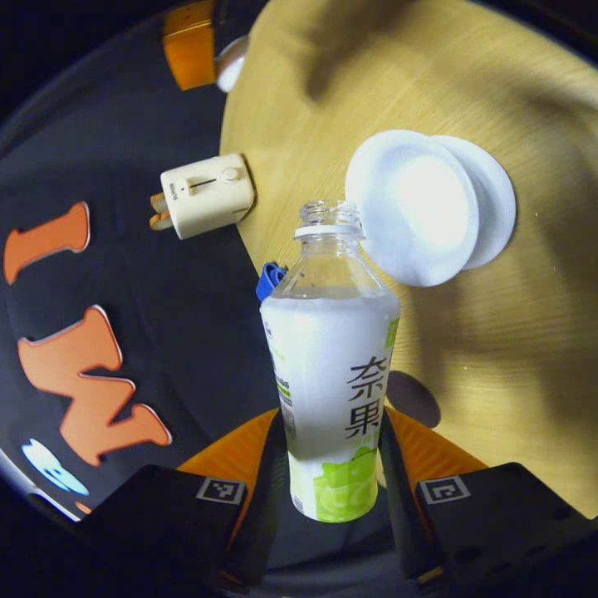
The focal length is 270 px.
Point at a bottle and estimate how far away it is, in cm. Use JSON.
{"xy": [331, 310], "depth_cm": 8.9}
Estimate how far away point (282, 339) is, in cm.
9.7
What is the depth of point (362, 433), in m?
0.103
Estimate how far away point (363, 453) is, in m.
0.106
